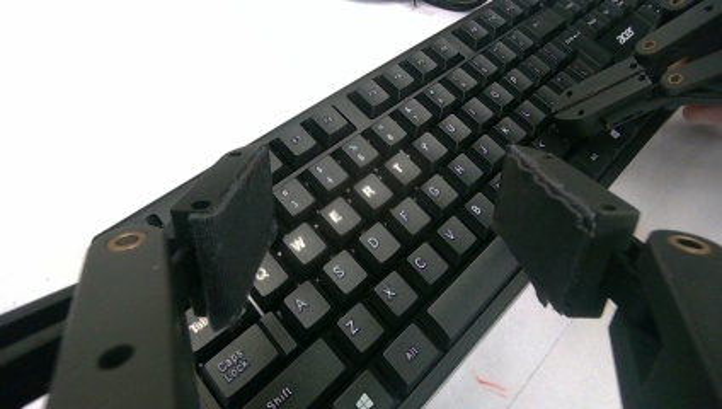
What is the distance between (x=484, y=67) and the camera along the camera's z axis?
8.10 inches

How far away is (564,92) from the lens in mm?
188

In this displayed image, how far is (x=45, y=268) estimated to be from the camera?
0.488ft

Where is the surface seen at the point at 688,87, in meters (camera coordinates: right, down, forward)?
(0.141, -0.050, 0.158)

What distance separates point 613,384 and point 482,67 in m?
0.166

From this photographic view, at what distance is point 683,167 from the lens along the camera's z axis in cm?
22.2

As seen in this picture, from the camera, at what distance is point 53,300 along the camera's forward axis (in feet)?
0.225

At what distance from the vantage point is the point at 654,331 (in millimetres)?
64

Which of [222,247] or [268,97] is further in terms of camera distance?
[268,97]

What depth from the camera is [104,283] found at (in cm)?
6.3

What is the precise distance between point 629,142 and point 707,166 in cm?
6.8

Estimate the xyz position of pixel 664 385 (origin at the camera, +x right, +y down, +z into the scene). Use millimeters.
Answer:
(46, 27, 55)

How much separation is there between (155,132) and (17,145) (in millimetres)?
59

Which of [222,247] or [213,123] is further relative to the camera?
[213,123]

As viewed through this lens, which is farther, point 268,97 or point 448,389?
point 268,97

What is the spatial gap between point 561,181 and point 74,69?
23.9cm

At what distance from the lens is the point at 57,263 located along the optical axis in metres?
0.150

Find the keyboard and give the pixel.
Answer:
(401, 179)
